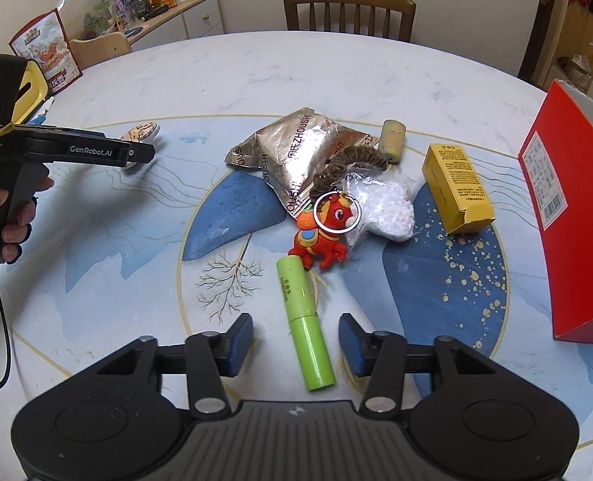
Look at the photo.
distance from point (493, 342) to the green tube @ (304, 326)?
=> 12.8 centimeters
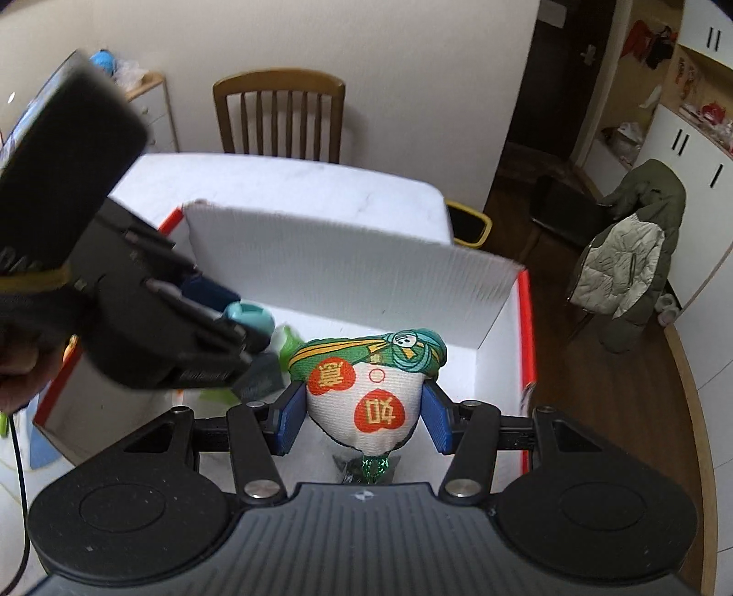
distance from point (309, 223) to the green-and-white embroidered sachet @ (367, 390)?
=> 15.0 centimeters
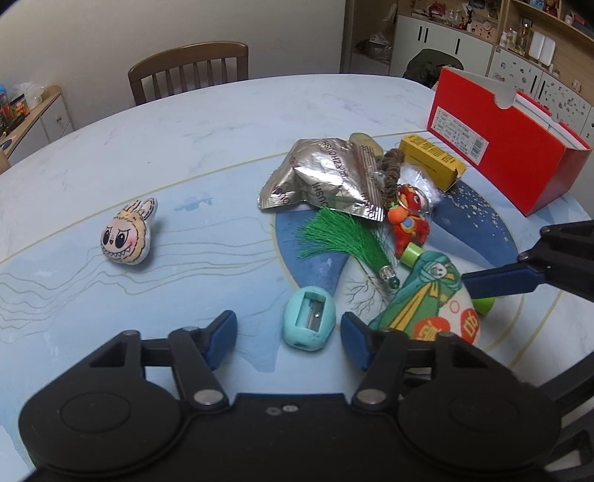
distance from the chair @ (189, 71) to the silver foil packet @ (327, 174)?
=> 96.5 centimeters
